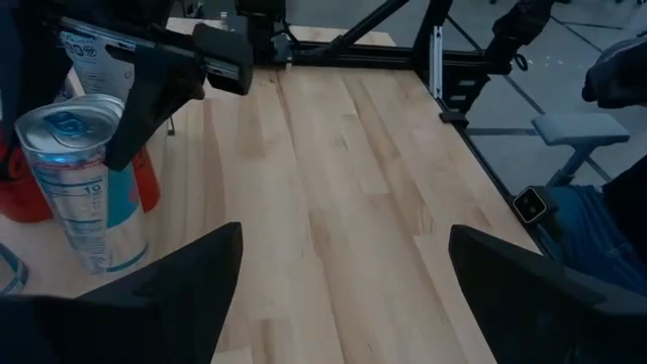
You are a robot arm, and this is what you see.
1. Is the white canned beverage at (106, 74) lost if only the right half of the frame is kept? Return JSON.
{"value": "yes"}
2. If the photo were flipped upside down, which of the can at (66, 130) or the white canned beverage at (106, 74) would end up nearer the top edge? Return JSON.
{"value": "the can"}
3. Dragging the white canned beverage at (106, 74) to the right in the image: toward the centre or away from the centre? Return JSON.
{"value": "toward the centre"}
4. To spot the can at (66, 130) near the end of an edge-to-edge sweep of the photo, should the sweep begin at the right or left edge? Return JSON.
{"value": "right"}
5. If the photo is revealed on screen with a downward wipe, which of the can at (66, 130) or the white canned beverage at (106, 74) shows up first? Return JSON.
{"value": "the white canned beverage"}
